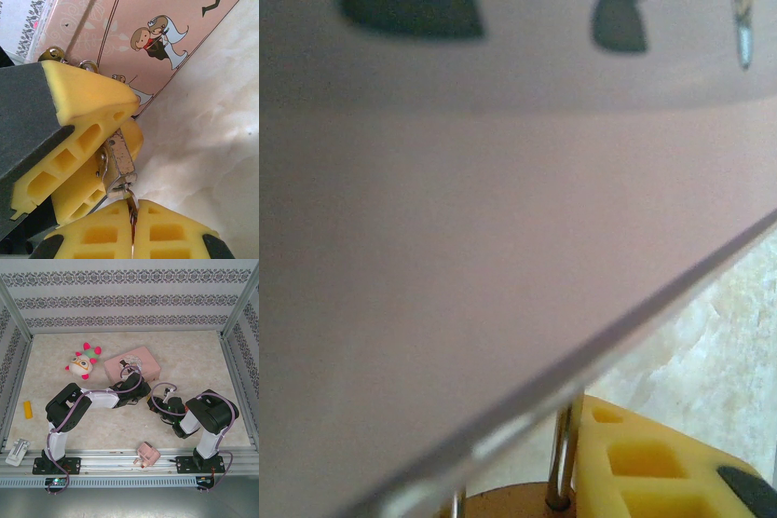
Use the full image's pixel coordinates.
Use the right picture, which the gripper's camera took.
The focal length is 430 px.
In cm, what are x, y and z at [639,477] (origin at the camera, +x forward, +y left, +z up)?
(6.0, -1.7, -3.1)

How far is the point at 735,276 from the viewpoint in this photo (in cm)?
31.0

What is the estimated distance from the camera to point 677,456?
6.6cm

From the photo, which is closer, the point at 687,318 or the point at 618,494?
the point at 618,494

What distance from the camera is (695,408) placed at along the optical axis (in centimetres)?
26.8

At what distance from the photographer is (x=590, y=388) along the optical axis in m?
0.181

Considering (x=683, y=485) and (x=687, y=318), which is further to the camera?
(x=687, y=318)

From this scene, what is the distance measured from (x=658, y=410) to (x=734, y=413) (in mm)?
138

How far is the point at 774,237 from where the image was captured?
0.379 meters

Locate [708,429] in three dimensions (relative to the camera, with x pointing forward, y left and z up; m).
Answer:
(0.289, -0.128, -0.115)

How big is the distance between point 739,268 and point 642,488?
0.967 feet

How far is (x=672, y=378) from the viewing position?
241 mm

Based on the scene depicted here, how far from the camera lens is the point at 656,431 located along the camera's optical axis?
0.072 meters

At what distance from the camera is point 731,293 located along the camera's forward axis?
30.6 cm

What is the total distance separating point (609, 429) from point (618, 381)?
0.129 meters

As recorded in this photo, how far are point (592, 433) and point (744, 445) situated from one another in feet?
1.152
